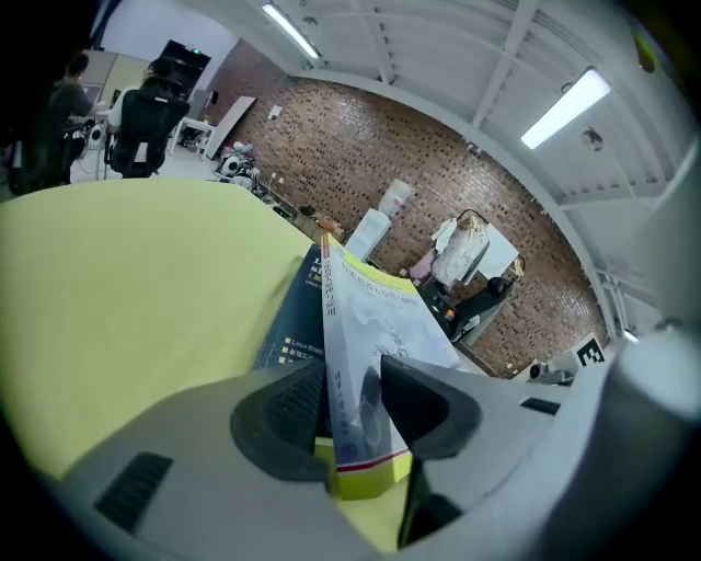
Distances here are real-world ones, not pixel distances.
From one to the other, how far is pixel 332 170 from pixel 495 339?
12.556 feet

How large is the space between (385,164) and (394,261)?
138.6 centimetres

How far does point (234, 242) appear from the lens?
203mm

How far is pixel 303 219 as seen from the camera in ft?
6.573

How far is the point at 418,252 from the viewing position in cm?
221.9

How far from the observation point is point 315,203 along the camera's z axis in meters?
2.443

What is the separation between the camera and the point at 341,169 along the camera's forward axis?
86.97 inches

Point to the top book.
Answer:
(372, 318)

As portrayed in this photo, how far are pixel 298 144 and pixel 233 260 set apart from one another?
3.175 meters

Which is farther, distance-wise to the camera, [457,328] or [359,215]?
[359,215]

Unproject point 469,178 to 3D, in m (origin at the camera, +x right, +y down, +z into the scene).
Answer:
(1.558, -1.360, 1.763)

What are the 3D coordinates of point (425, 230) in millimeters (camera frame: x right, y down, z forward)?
(982, -659, 2119)

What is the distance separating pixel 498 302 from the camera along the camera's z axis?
116.7 cm

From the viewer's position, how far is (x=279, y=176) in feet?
8.210

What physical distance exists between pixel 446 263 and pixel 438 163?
139.5 cm

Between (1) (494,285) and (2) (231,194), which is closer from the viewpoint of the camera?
(2) (231,194)

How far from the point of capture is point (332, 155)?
2.184 meters

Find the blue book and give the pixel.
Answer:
(292,320)
